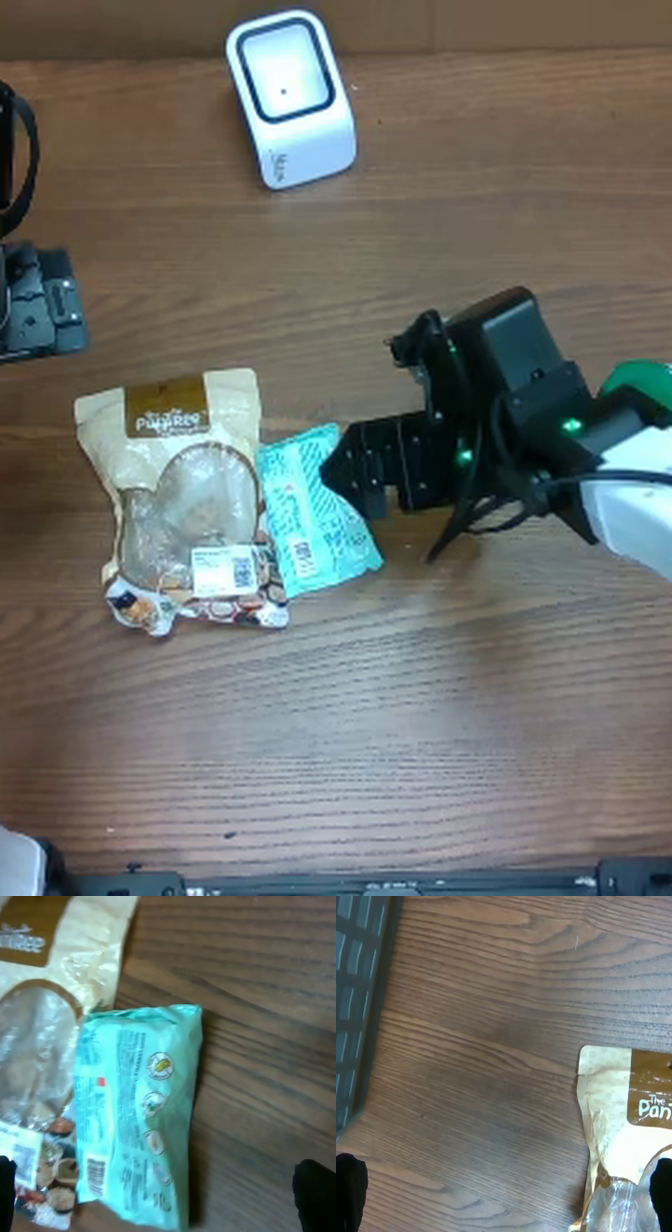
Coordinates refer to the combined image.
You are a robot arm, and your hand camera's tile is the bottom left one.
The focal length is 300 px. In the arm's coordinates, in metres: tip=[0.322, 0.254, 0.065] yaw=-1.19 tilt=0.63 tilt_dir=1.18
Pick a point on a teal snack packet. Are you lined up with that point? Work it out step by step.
Teal snack packet: at (132, 1111)
Spot straight below the gripper: (225, 1129)
Gap right in the picture ≈ -0.038 m
Gap up in the picture ≈ 0.011 m
Picture right, in the arm's axes = (cos(yaw), sin(yaw)) = (cos(-1.19), sin(-1.19)) = (0.372, -0.928)
Picture up, in the arm's axes = (-sin(yaw), cos(yaw)) = (0.928, 0.372)
Move = gap right × picture right + gap up × picture up = -0.038 × (0.372, -0.928) + 0.011 × (0.928, 0.372) = (-0.004, 0.039) m
Target = tip + move = (0.322, 0.254) + (-0.004, 0.039) = (0.318, 0.293) m
Distance to move = √((-0.004)² + 0.039²) = 0.039 m
Lined up (within 0.02 m)? 0.039 ≥ 0.02, so no
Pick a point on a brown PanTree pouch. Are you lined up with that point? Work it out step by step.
Brown PanTree pouch: at (26, 1036)
Spot straight below the gripper: (225, 1129)
Gap right in the picture ≈ -0.128 m
Gap up in the picture ≈ 0.051 m
Picture right, in the arm's axes = (cos(yaw), sin(yaw)) = (cos(-1.19), sin(-1.19)) = (0.372, -0.928)
Picture up, in the arm's axes = (-sin(yaw), cos(yaw)) = (0.928, 0.372)
Move = gap right × picture right + gap up × picture up = -0.128 × (0.372, -0.928) + 0.051 × (0.928, 0.372) = (0.000, 0.138) m
Target = tip + move = (0.322, 0.254) + (0.000, 0.138) = (0.322, 0.392) m
Distance to move = √(0.000² + 0.138²) = 0.138 m
Lined up (within 0.02 m)? 0.138 ≥ 0.02, so no
